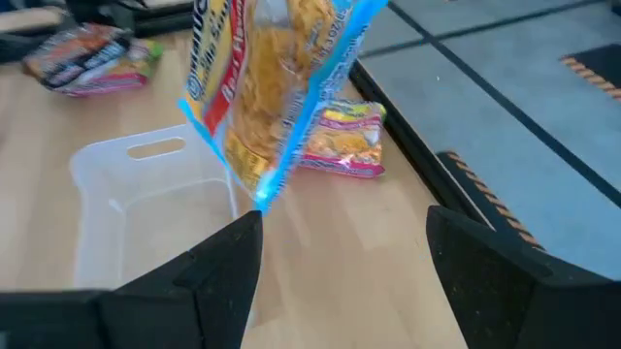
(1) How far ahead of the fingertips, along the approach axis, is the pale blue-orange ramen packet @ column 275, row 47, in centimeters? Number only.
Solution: 5.2
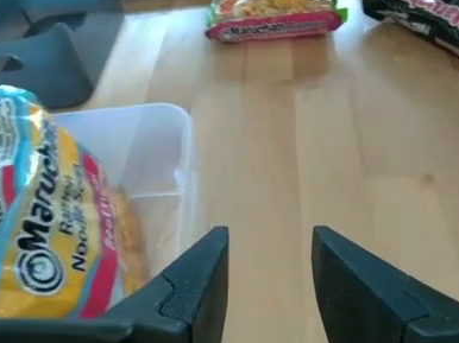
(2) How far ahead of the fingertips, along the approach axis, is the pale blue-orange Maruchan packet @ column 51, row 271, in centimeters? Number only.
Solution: 4.8
